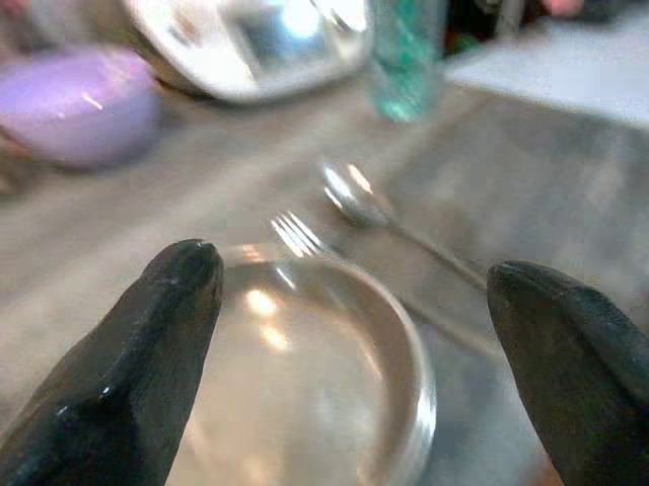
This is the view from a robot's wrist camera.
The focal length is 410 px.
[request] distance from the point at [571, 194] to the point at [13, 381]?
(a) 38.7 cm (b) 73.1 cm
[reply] (a)
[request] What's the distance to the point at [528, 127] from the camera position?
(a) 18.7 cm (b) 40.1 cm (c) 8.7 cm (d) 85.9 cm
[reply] (b)
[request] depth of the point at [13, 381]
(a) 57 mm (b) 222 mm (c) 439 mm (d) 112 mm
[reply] (b)
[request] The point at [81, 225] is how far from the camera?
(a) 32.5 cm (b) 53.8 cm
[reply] (a)
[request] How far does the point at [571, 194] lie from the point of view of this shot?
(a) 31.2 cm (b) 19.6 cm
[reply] (a)
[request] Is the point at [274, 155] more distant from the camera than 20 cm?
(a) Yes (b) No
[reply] (a)
